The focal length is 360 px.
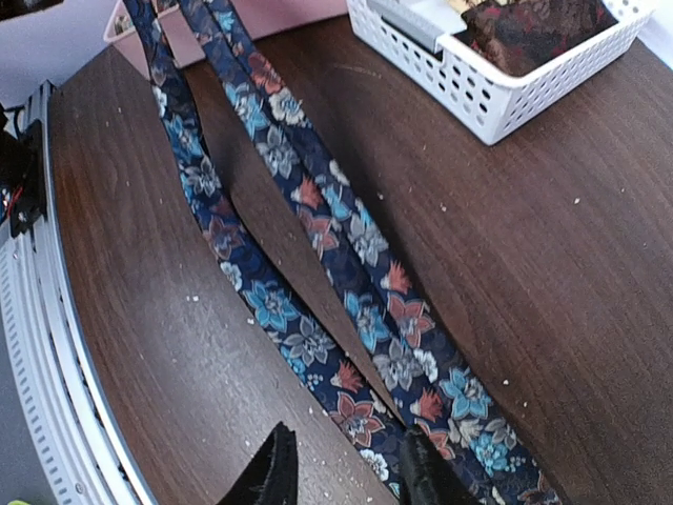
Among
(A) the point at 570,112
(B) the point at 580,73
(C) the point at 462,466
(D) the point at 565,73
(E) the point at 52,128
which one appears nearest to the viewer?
(C) the point at 462,466

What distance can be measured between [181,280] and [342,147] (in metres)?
0.168

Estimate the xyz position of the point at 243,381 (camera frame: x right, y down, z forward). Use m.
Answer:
(-0.069, 0.093, 0.235)

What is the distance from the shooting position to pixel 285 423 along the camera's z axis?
8.72 inches

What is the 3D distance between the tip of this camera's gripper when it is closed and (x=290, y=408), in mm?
147

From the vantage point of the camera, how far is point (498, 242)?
0.785 feet

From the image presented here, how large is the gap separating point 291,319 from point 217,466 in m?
0.126

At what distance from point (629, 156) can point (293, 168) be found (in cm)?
29.6

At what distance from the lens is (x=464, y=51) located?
0.642 feet

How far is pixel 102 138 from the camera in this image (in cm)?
34.2

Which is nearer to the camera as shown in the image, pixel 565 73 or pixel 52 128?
pixel 565 73

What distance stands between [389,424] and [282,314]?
0.337ft

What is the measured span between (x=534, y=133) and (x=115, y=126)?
440mm

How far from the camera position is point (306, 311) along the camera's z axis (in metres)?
0.240

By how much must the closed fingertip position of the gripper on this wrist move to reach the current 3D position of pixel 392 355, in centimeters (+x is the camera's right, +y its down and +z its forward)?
(3.1, 1.3, 13.0)

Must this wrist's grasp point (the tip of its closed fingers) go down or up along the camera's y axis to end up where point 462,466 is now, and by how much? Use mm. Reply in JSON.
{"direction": "down", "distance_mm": 84}

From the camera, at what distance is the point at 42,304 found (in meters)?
0.283

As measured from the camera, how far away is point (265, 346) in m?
0.241

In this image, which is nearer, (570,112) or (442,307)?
(442,307)

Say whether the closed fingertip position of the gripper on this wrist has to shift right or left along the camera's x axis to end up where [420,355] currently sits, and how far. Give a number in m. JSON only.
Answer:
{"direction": "right", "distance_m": 0.048}

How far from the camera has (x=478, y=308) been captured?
0.746ft

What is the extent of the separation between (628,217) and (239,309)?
0.320 metres

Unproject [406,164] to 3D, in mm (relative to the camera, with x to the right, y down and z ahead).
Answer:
(50, -66, 269)

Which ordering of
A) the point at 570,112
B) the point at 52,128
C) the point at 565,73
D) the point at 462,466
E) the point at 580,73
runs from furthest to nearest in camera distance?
the point at 52,128, the point at 570,112, the point at 580,73, the point at 565,73, the point at 462,466

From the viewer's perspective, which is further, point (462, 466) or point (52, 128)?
point (52, 128)

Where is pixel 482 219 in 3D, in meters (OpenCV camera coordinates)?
(0.102, -0.022, 0.246)

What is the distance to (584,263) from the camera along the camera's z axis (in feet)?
0.733
